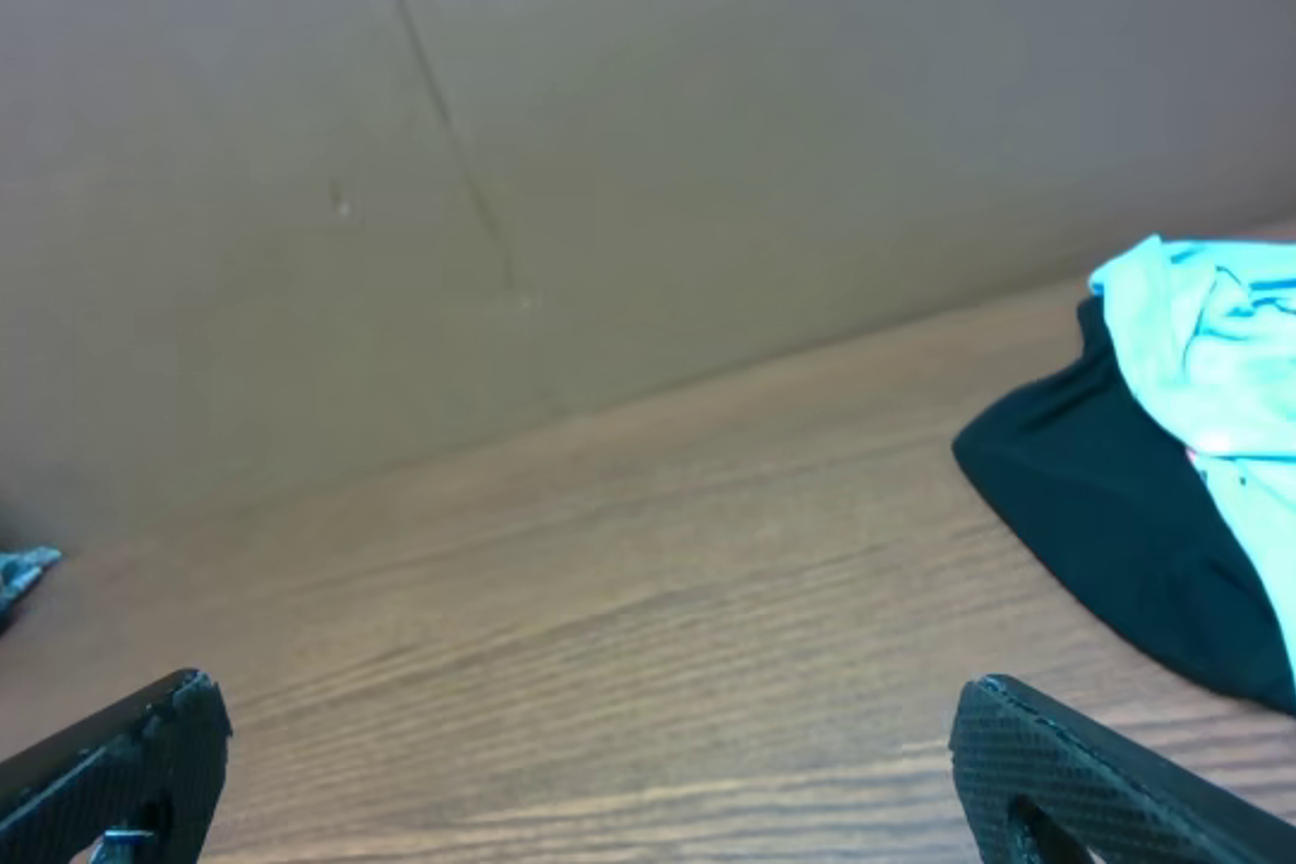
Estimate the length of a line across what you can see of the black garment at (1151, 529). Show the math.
Real size ≈ 7.4 cm
Endpoints: (1060, 582), (1208, 497)
Size in the image = sqrt((1208 - 1060)^2 + (582 - 497)^2) = 171 px
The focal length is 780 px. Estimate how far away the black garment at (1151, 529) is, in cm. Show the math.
Distance = focal length * real size / size in the image = 780 * 7.4 / 171 = 33.8 cm
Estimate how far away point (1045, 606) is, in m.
0.317
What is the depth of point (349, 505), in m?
0.645
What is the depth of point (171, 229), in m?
0.585
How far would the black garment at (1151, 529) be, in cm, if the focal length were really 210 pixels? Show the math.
Distance = focal length * real size / size in the image = 210 * 7.4 / 171 = 9.1 cm
